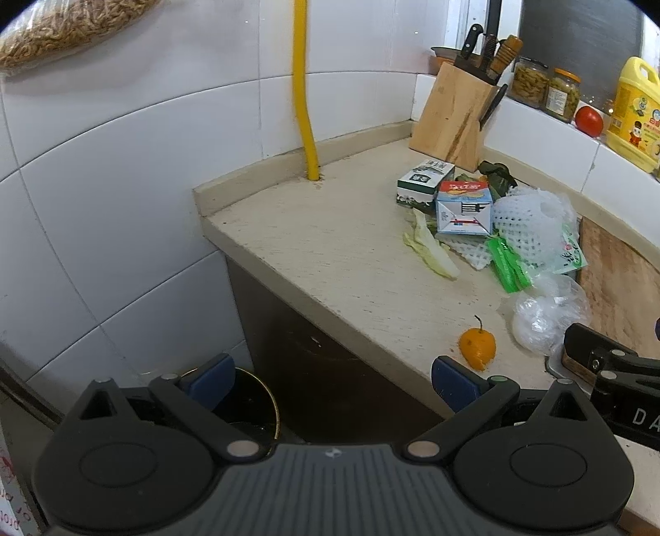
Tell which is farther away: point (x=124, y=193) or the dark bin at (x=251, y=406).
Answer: The dark bin at (x=251, y=406)
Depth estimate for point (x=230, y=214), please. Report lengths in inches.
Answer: Around 15.3 in
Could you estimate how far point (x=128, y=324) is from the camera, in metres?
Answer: Around 0.377 m
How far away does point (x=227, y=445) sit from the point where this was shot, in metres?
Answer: Around 0.060 m
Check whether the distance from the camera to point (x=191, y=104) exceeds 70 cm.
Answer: No
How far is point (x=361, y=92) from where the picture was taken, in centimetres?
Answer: Around 49.5 cm
